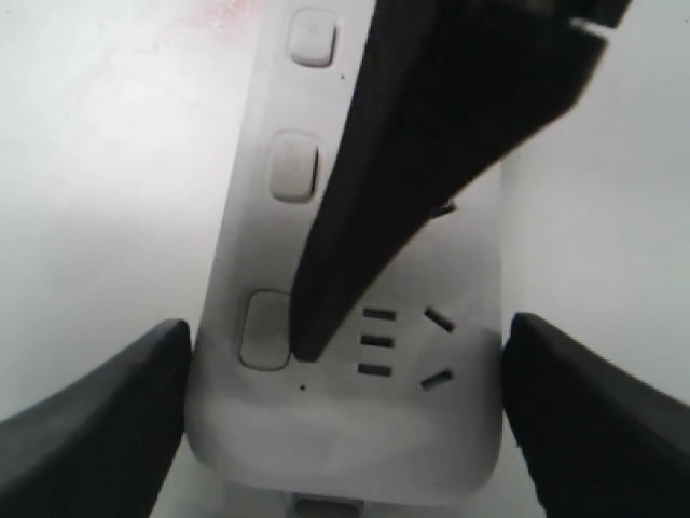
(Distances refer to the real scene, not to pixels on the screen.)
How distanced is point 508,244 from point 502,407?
6.3cm

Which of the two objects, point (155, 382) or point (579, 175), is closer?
point (155, 382)

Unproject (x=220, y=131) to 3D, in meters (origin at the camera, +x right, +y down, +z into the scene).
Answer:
(-0.039, -0.033, 0.171)

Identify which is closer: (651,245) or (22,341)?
(22,341)

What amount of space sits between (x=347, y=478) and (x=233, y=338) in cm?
3.6

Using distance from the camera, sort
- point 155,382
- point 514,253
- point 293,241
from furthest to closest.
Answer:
point 514,253 → point 293,241 → point 155,382

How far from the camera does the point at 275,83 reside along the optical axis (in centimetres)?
13.7

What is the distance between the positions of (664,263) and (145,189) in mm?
162

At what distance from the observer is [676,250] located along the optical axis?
16.9 cm

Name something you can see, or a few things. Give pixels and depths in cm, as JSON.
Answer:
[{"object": "power strip", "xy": [356, 431], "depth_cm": 10.7}]

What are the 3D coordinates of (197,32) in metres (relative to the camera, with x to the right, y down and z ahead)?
(-0.050, -0.069, 0.184)

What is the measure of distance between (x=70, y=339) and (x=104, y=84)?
0.269 feet

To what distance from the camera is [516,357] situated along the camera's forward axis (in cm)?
10.8

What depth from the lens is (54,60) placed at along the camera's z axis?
0.17 metres

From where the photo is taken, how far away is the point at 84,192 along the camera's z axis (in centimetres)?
15.9

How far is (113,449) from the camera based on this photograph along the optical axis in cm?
7.9

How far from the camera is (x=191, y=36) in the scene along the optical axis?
183 millimetres

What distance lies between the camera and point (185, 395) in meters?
0.11
